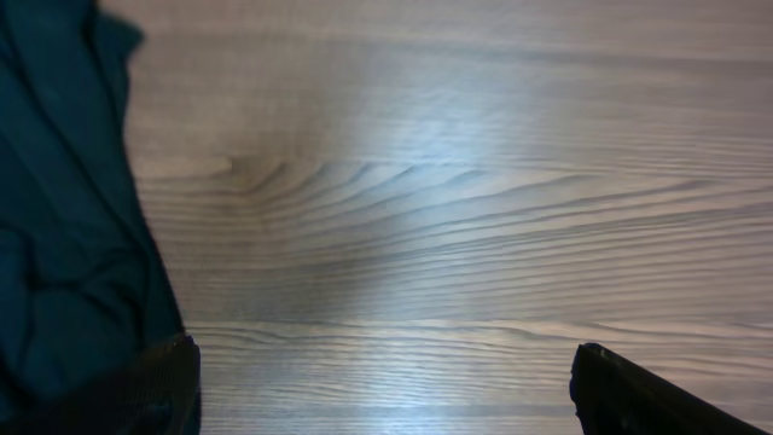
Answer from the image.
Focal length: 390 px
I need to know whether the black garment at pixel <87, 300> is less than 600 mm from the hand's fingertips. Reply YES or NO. YES
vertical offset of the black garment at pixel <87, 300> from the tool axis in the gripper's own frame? down by 100 mm
